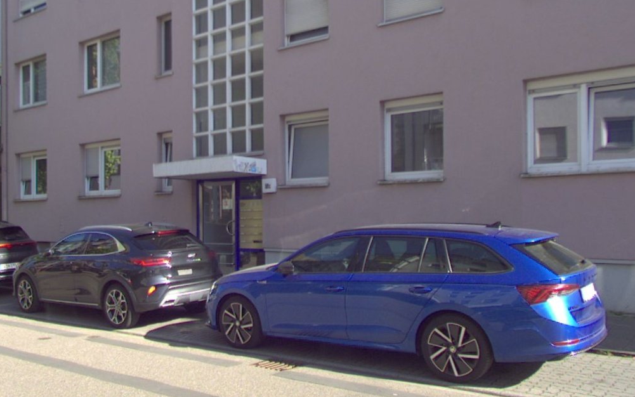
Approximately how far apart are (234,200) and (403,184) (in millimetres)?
4056

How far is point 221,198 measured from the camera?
1516cm

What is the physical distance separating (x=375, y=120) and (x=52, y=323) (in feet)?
21.4

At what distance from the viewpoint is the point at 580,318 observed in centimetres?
603

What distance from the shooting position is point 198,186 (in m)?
14.3

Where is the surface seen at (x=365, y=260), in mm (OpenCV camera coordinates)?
(475, 626, 6690)

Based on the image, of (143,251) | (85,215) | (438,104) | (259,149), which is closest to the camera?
(143,251)

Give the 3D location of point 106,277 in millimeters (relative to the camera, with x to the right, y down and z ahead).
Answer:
(-3146, 1148, 9111)

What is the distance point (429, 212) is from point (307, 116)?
3.21 meters

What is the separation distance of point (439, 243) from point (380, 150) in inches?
209

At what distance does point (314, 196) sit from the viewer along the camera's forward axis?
12369 mm

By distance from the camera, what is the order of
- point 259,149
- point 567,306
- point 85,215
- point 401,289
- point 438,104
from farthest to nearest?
point 85,215
point 259,149
point 438,104
point 401,289
point 567,306

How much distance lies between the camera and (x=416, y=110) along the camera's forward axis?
37.9 ft

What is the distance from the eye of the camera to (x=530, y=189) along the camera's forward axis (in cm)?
1024

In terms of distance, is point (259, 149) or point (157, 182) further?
point (157, 182)

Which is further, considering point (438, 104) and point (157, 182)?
point (157, 182)

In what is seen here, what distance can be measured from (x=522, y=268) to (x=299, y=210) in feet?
22.6

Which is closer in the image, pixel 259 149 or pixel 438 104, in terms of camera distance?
pixel 438 104

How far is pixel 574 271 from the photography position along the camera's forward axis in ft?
19.8

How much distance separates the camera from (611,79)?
32.5ft

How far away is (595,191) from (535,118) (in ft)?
4.79

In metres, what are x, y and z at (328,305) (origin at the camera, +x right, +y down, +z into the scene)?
(0.11, 1.12, 6.90)

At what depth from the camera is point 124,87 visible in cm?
1558
